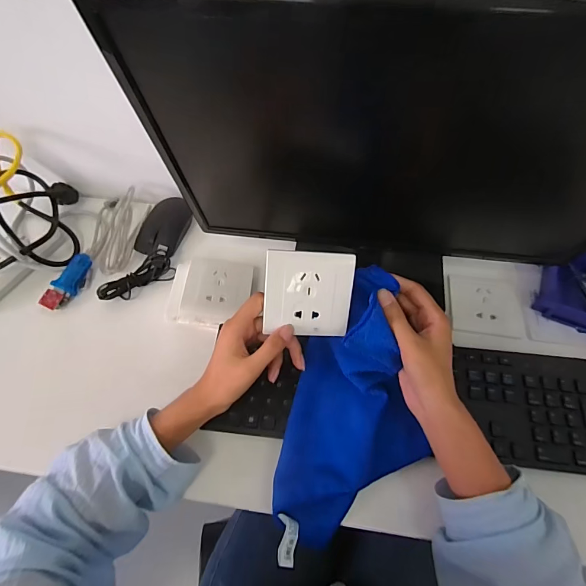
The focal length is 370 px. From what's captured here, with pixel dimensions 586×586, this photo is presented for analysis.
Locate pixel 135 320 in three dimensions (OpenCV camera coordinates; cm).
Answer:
(-21.6, 3.8, 51.1)

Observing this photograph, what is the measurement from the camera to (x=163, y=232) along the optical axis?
53.6 cm

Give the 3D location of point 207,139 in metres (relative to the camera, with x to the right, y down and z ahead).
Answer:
(-0.126, -0.227, 0.550)

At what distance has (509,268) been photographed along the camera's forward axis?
533 millimetres

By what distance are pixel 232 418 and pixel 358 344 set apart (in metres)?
0.16

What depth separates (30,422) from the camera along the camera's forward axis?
1.503ft

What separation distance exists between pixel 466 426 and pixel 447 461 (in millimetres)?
45

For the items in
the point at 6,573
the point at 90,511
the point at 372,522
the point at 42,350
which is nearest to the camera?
the point at 6,573

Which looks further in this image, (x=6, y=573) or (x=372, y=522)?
(x=372, y=522)

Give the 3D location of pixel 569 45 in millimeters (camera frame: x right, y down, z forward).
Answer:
(321, -287, 432)

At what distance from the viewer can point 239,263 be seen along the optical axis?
51.1cm

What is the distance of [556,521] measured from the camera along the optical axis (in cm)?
32.7

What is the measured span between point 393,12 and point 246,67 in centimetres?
21.7

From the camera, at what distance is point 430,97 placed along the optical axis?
1.767 ft

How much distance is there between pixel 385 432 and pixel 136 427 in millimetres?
253

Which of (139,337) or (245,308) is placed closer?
(245,308)

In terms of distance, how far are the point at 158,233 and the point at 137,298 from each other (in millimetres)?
98

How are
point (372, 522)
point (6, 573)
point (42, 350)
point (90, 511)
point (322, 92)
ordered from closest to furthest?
1. point (6, 573)
2. point (90, 511)
3. point (372, 522)
4. point (42, 350)
5. point (322, 92)

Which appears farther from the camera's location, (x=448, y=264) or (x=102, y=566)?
(x=448, y=264)

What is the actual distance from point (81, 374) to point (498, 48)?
2.242 feet

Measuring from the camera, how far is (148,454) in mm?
351

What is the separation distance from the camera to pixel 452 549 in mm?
339

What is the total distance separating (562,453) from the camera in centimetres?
38.9
